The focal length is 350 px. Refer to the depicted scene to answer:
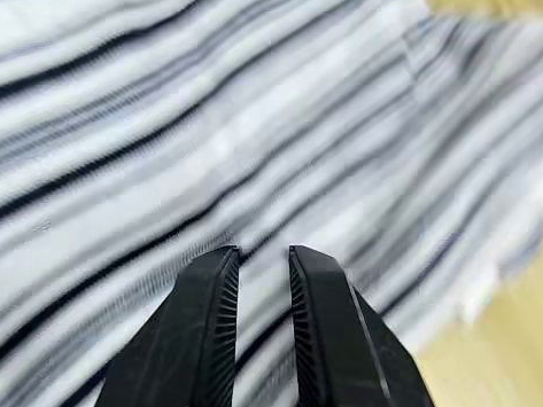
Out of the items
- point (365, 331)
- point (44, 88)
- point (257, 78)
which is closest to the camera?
point (365, 331)

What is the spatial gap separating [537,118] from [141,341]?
17.7 centimetres

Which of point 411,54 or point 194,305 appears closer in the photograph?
point 194,305

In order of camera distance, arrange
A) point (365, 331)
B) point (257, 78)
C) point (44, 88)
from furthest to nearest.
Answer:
point (257, 78), point (44, 88), point (365, 331)

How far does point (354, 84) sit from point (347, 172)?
3.3 centimetres

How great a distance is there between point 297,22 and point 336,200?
0.205ft

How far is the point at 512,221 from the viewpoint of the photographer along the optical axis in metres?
0.145

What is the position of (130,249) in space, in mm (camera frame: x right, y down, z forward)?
(-40, 13, 97)

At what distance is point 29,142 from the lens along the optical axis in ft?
0.306

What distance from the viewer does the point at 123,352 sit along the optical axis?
0.202 ft

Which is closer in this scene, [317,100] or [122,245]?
[122,245]

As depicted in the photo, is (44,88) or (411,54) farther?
(411,54)

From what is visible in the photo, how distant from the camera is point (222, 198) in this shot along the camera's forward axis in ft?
0.353

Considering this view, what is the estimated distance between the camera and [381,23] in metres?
0.138

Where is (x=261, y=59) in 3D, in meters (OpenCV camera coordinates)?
(-0.003, -0.047, 0.120)

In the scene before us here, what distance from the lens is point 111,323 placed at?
93 mm

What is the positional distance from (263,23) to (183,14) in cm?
2.6

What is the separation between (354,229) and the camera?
12.0 centimetres

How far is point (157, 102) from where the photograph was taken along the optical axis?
10.7cm

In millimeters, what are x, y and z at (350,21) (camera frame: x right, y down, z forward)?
(29, -66, 134)

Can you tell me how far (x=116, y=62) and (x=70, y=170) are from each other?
34 mm

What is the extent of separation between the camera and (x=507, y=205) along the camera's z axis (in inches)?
5.68

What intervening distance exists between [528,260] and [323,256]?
10.9cm
